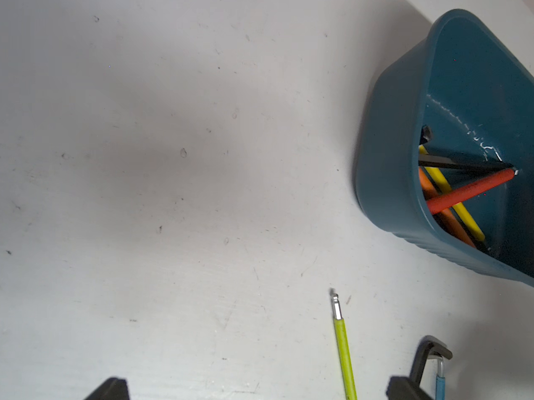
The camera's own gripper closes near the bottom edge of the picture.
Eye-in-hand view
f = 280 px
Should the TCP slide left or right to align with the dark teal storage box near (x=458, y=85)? Right.
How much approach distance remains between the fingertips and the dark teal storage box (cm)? 21.8 centimetres.
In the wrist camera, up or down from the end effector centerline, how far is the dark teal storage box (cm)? 8.0 centimetres up.
